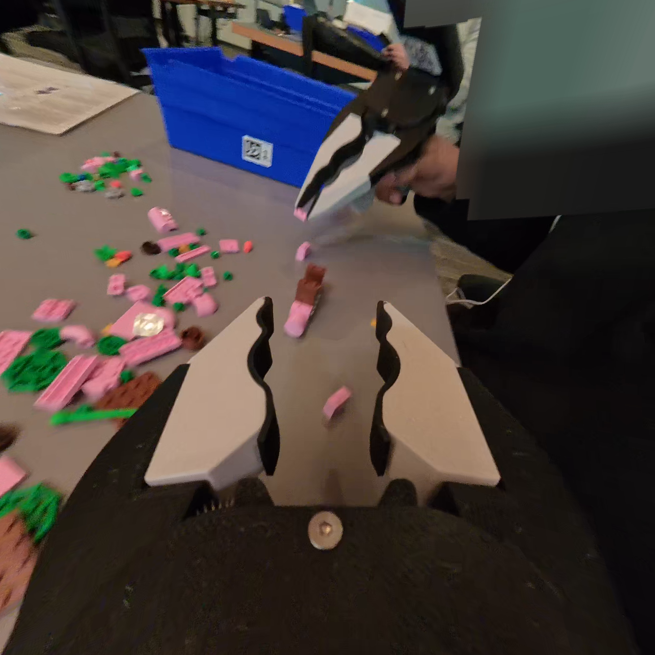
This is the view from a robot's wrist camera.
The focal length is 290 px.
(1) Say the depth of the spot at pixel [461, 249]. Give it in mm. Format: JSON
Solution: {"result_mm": 1750}
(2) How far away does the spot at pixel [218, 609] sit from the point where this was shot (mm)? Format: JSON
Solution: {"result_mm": 41}
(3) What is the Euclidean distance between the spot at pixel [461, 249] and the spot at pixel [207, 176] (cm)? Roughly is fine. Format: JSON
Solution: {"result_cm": 168}
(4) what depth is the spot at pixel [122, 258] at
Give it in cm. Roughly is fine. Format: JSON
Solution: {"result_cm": 25}
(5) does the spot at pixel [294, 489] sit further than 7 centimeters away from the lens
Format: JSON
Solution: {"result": true}
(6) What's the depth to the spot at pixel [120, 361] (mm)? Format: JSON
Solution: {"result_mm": 187}
